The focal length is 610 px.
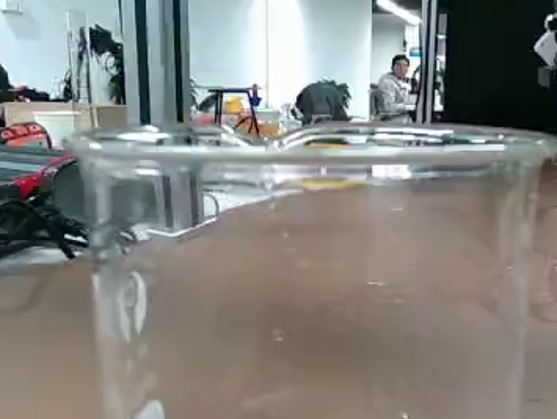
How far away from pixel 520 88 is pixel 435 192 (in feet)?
4.902

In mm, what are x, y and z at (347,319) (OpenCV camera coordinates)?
(18, 29, 158)

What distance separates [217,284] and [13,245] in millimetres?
389

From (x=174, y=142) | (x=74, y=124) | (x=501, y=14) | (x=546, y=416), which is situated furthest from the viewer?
(x=501, y=14)

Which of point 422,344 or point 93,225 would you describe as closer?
point 93,225

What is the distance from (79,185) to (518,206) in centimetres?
46.6

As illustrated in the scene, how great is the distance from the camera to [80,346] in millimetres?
316

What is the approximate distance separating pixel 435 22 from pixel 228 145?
1.560 meters

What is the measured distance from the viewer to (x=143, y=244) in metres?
0.141

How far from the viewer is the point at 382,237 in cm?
14.7

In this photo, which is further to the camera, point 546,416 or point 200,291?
point 546,416

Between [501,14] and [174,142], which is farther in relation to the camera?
[501,14]

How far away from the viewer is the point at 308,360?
0.529 ft

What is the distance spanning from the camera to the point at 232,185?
0.136 m

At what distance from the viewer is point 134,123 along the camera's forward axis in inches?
20.05

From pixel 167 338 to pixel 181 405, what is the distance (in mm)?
19

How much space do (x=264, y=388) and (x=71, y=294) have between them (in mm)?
262

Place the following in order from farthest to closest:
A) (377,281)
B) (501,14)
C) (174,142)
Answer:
(501,14) > (377,281) > (174,142)

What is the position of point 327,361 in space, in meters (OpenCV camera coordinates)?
(0.013, 0.041, 0.162)

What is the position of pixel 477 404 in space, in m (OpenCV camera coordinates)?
(0.060, 0.059, 0.175)

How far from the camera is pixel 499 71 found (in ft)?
4.938

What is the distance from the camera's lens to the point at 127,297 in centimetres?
14.6

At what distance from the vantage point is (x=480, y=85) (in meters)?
1.533
